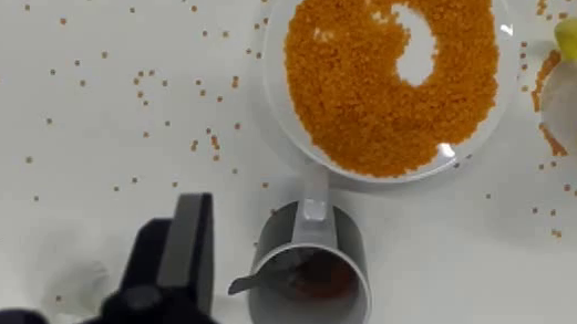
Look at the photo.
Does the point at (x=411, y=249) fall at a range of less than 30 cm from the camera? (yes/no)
no
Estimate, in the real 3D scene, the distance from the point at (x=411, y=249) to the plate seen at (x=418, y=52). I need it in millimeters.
Close to 160 mm.
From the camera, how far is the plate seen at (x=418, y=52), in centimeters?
That's 56.5 cm.
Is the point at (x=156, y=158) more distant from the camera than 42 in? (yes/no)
no
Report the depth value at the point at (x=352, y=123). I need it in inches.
Its depth is about 22.7 in.
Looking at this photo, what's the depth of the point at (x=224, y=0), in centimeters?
About 56.9 cm from the camera.
